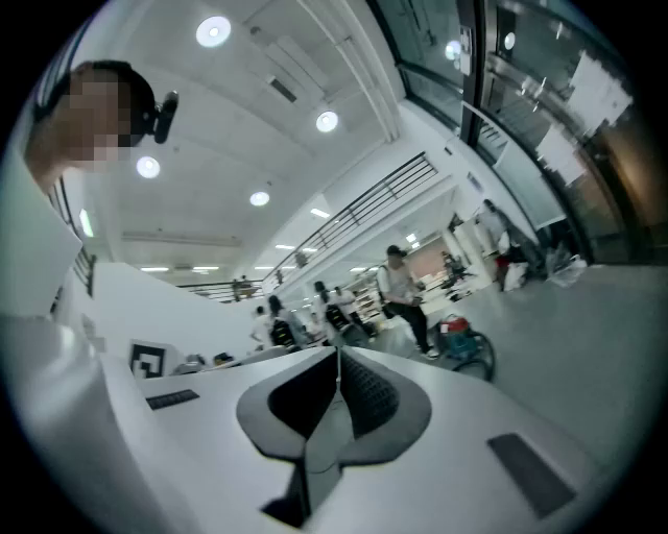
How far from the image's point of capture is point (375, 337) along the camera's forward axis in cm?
421.3

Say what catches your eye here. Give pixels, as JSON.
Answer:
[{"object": "vacuum cleaner", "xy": [460, 335]}]

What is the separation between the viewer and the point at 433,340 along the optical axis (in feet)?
5.505

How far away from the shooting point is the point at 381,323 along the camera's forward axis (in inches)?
188.45
